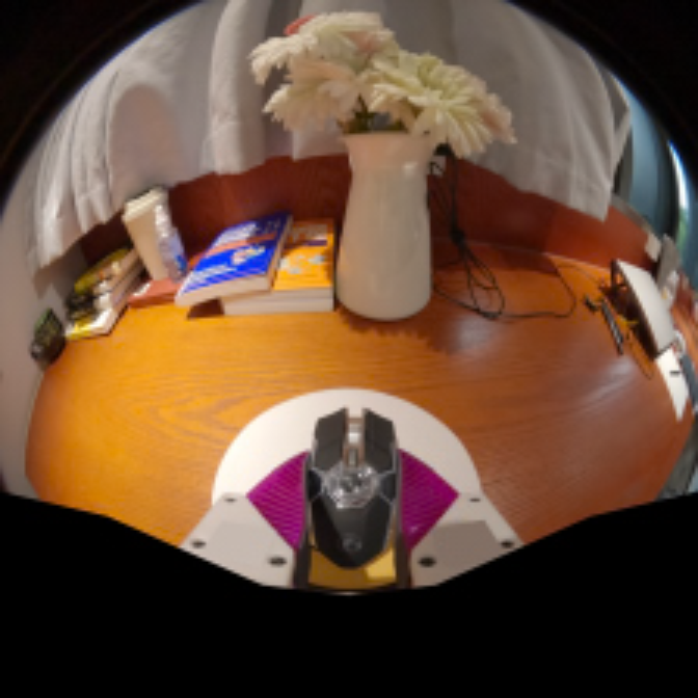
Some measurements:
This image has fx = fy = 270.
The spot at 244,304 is two centimetres above the table.
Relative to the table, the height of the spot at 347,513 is eleven centimetres.
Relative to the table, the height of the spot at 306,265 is four centimetres.
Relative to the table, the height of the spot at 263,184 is twelve centimetres.
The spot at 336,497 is eleven centimetres above the table.
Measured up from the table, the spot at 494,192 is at twelve centimetres.
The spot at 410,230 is eleven centimetres above the table.
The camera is twenty-three centimetres above the table.
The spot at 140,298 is two centimetres above the table.
